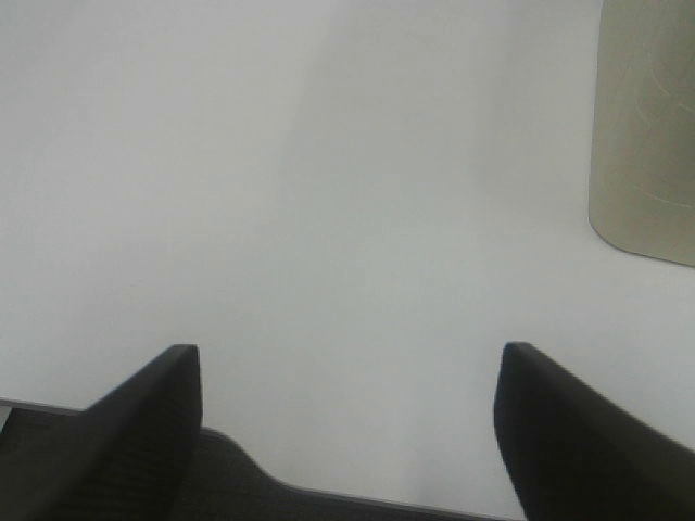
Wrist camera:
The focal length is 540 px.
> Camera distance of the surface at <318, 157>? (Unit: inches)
17.5 in
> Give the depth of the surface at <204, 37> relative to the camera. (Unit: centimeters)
52.5 cm
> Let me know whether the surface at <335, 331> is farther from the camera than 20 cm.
Yep
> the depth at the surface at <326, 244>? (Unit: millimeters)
401 mm
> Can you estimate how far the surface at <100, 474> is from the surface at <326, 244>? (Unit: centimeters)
32.9 cm
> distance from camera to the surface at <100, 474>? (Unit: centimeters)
7.4 cm
